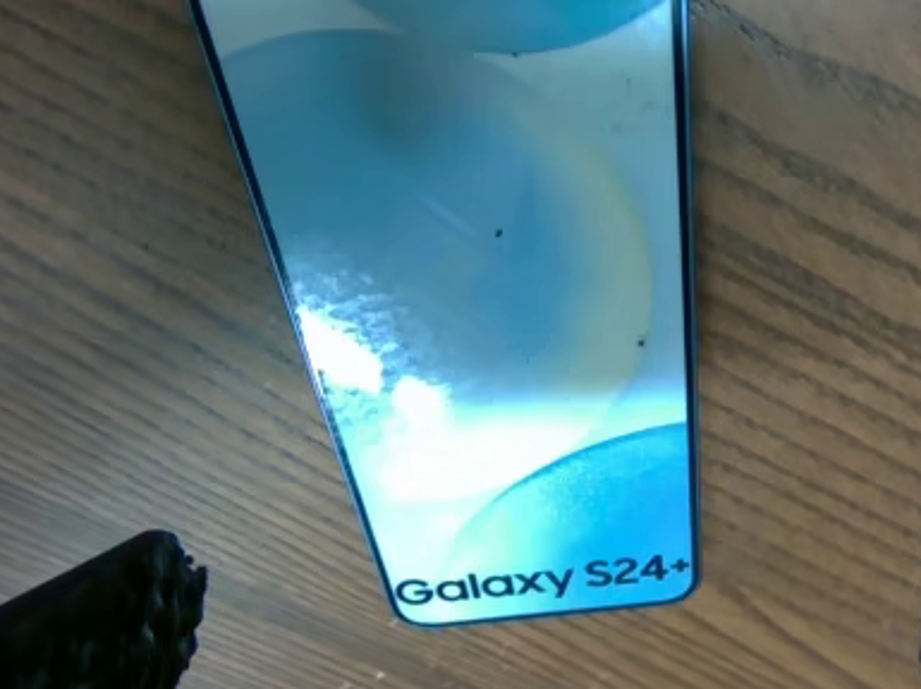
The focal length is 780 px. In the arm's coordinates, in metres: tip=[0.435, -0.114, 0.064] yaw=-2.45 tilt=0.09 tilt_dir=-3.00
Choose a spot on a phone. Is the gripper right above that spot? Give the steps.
Phone: at (443, 37)
Spot straight below the gripper: (543, 327)
Offset right in the image ≈ -0.015 m
Offset up in the image ≈ 0.053 m
Image right, in the arm's axes = (cos(yaw), sin(yaw)) = (cos(-2.45), sin(-2.45)) = (-0.770, -0.638)
Image up, in the arm's axes = (-sin(yaw), cos(yaw)) = (0.638, -0.770)
Move = offset right · image right + offset up · image up = -0.015 · (-0.770, -0.638) + 0.053 · (0.638, -0.770) = (0.045, -0.031) m
New position = tip + move = (0.435, -0.114) + (0.045, -0.031) = (0.480, -0.145) m
Length of the move = √(0.045² + (-0.031)²) = 0.055 m
Lined up (within 0.02 m)? 0.055 ≥ 0.02, so no
